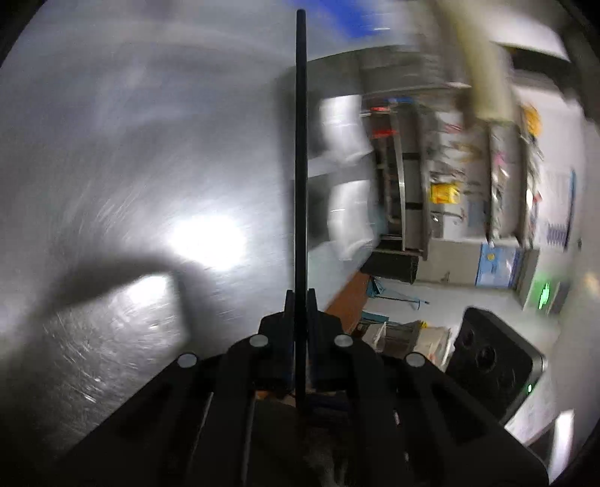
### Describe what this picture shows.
A wide-angle, sideways view from a black gripper over a shiny metal surface with two white items on it, with cluttered shelves and a room in the background.

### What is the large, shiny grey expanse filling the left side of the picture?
It is a brushed metal surface, like a steel tabletop.

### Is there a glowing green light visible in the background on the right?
Yes, a small green light glows in the background on the right.

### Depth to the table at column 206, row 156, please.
About 14.7 cm

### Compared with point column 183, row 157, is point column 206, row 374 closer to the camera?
Yes

